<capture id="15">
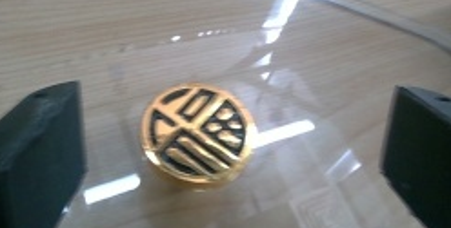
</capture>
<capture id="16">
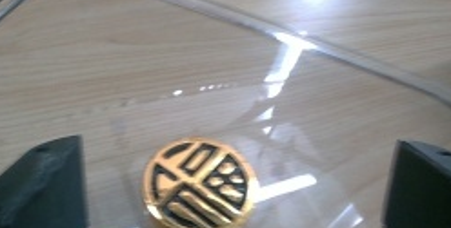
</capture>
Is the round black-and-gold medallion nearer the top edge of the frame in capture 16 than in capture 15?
no
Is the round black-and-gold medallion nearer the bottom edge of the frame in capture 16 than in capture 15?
yes
